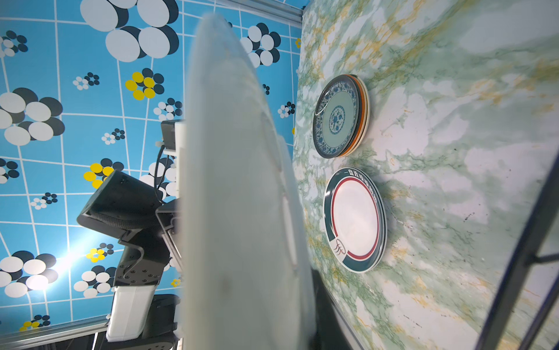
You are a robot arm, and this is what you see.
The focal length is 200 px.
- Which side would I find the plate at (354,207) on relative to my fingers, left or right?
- I'm going with right.
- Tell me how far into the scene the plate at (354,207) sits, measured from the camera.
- 14.2 in from the camera.
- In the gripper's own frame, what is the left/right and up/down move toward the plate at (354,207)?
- You'd move 4.5 in right and 5.0 in down.
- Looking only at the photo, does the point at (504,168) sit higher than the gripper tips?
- Yes.
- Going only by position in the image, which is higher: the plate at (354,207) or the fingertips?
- In the image, the plate at (354,207) appears higher than the fingertips.
